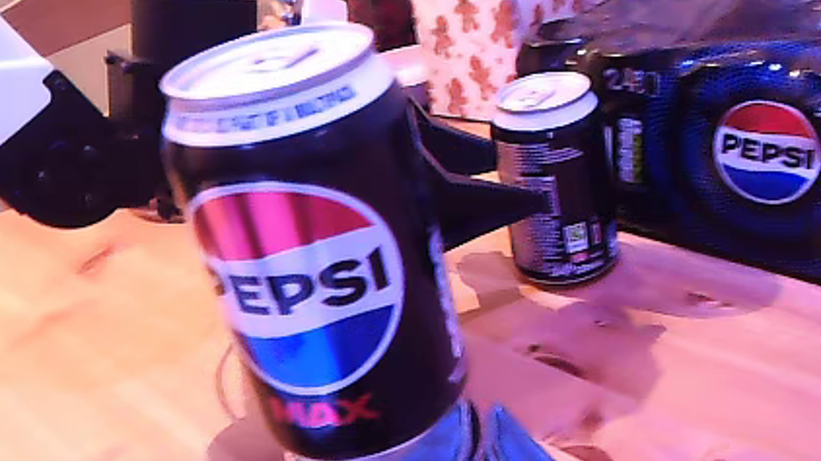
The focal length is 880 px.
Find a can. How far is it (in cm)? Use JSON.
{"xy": [547, 121], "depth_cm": 47.0}
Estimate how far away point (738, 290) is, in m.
0.488
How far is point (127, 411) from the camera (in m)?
0.504
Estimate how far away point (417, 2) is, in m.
0.754
